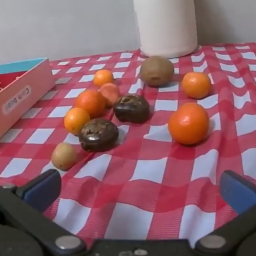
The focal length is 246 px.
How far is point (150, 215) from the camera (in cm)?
16.7
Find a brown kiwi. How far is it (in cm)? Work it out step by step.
Position in the image: (156, 71)
Edges: (139, 72), (174, 72)
Apparent size = 174 − 139 = 35 px
Physical size ≈ 5.1 cm
Depth = focal length × physical size ÷ apparent size = 246 × 5.1 ÷ 35 = 35.8 cm
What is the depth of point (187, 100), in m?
0.316
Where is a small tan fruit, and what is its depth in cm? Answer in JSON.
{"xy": [64, 155], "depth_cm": 21.8}
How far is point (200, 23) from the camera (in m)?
0.556
